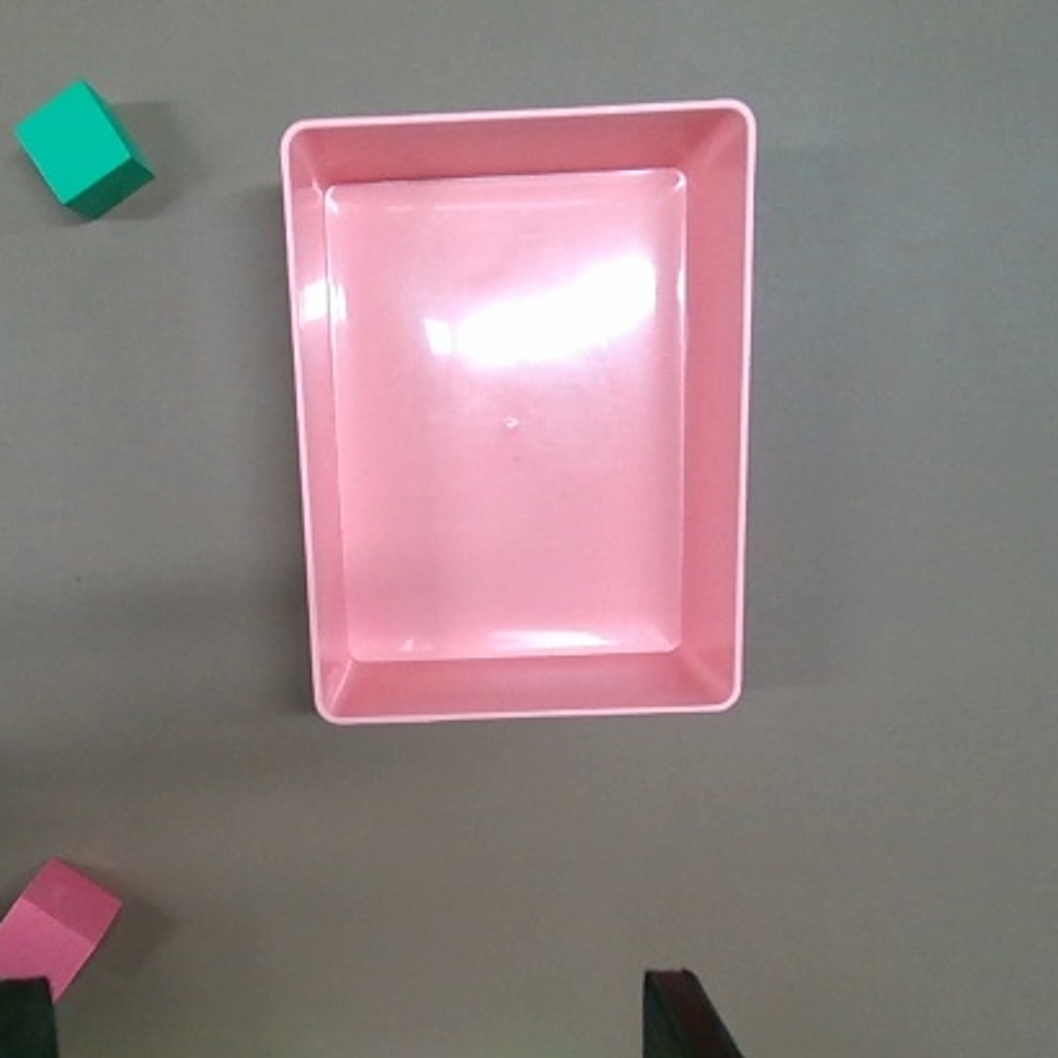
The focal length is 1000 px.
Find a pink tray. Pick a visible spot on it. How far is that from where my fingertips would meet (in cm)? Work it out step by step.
Where the fingertips would meet: at (350, 987), depth ≈ 16.4 cm
Pink tray: at (723, 437), depth ≈ 56.4 cm
Ahead = object depth − fingertip depth = 56.4 − 16.4 = 40.0 cm
Right of the fingertips ≈ 18.5 cm
Down from the fingertips ≈ -16.5 cm
Distance = √(ahead² + right² + down²) = √(40.0² + 18.5² + (-16.5)²) = 47.1 cm
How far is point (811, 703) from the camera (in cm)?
66.6
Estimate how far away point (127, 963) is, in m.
0.723
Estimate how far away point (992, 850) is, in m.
0.686
